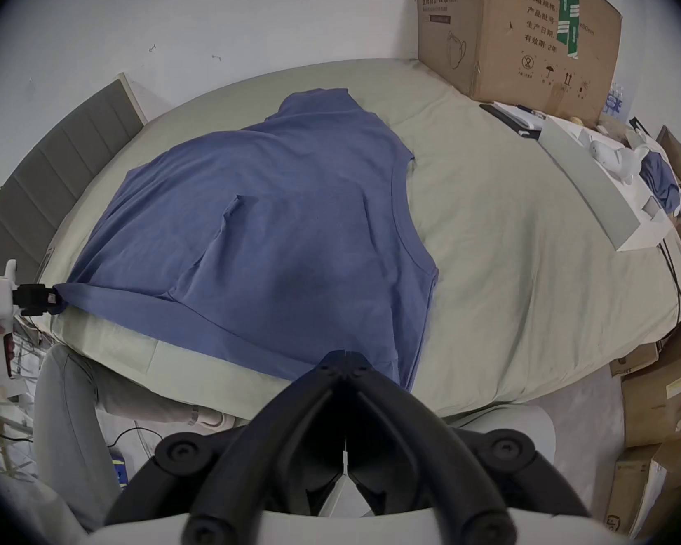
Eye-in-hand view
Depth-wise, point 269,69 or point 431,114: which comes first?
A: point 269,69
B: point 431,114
B
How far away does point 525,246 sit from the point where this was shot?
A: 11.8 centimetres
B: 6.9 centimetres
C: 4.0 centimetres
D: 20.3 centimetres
D
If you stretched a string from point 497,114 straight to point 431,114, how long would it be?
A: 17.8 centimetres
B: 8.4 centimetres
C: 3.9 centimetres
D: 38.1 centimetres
A
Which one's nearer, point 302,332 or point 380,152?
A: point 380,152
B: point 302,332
B
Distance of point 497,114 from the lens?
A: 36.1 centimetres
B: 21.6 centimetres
A
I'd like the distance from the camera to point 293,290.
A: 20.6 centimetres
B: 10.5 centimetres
A
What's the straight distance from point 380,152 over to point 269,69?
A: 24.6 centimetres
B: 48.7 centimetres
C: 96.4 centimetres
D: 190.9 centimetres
C
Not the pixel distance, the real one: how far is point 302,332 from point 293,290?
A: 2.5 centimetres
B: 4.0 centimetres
B
